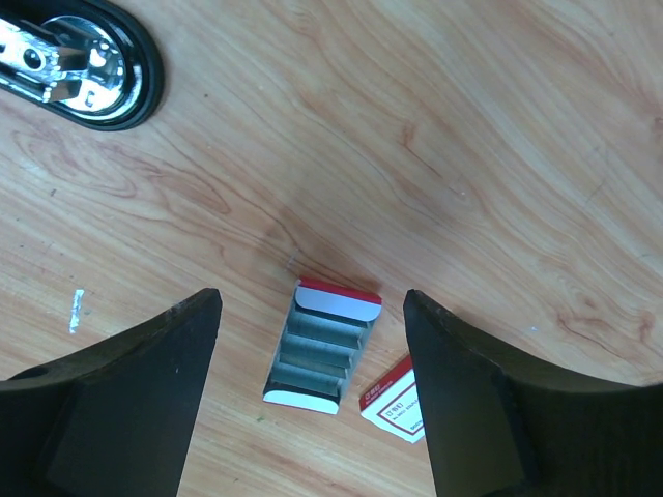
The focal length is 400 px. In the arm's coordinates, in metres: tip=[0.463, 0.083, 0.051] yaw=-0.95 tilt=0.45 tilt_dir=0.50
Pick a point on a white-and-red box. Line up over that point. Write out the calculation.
White-and-red box: at (390, 404)
Going straight down, the gripper lands at: (309, 261)
Offset right in the image ≈ 0.038 m
Offset up in the image ≈ -0.075 m
Image right, in the arm's axes = (cos(yaw), sin(yaw)) = (cos(-0.95), sin(-0.95)) = (0.582, -0.813)
Image up, in the arm's axes = (-sin(yaw), cos(yaw)) = (0.813, 0.582)
Move = offset right × image right + offset up × image up = 0.038 × (0.582, -0.813) + (-0.075) × (0.813, 0.582) = (-0.039, -0.075) m
Target = tip + move = (0.463, 0.083) + (-0.039, -0.075) = (0.424, 0.008) m
Length of the move = √((-0.039)² + (-0.075)²) = 0.085 m
Lined up before moving (within 0.02 m)? 0.085 ≥ 0.02, so no
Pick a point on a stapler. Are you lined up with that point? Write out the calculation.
Stapler: at (77, 57)
Going straight down, the gripper lands at: (309, 261)
Offset right in the image ≈ -0.073 m
Offset up in the image ≈ 0.082 m
Image right, in the arm's axes = (cos(yaw), sin(yaw)) = (cos(-0.95), sin(-0.95)) = (0.582, -0.813)
Image up, in the arm's axes = (-sin(yaw), cos(yaw)) = (0.813, 0.582)
Move = offset right × image right + offset up × image up = -0.073 × (0.582, -0.813) + 0.082 × (0.813, 0.582) = (0.024, 0.107) m
Target = tip + move = (0.463, 0.083) + (0.024, 0.107) = (0.487, 0.190) m
Length of the move = √(0.024² + 0.107²) = 0.110 m
Lined up (within 0.02 m)? 0.110 ≥ 0.02, so no
